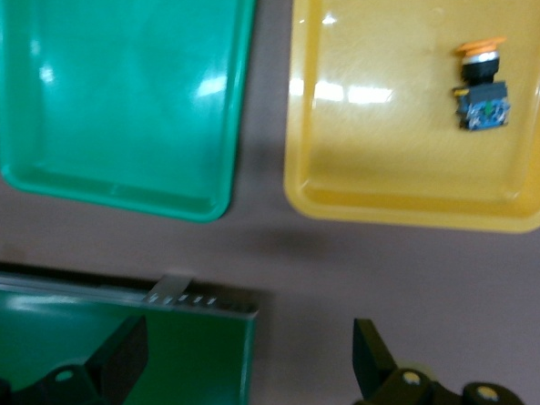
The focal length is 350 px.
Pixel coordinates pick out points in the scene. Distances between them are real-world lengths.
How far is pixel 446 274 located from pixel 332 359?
0.17 metres

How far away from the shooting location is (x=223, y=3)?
1.120 ft

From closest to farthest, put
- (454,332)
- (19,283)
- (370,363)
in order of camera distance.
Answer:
(370,363), (19,283), (454,332)

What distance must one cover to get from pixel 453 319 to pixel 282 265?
8.00 inches

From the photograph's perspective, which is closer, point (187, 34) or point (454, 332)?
point (187, 34)

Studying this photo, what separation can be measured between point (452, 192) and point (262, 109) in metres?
0.21

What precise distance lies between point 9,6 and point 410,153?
1.386ft

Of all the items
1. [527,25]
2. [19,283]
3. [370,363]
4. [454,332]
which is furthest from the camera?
[454,332]

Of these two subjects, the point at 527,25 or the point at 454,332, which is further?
the point at 454,332

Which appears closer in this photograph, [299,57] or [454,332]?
[299,57]

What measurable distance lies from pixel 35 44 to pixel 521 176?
0.52 m

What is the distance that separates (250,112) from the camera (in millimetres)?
363

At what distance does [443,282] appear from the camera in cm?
38.4

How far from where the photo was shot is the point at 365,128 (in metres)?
0.35

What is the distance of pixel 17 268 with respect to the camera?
43.6cm

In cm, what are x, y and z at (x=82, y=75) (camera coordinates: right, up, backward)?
(-19.8, 13.5, -37.1)

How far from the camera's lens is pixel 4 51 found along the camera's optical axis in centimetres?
35.2

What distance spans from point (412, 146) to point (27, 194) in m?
0.43

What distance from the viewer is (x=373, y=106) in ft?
1.14

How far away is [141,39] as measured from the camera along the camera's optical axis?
35.7 cm

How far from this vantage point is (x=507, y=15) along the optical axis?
0.32 metres

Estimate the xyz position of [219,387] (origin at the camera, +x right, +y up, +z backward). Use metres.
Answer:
(-0.052, -0.191, -0.365)

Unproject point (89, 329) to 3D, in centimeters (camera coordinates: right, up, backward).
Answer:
(-18.3, -12.9, -36.0)
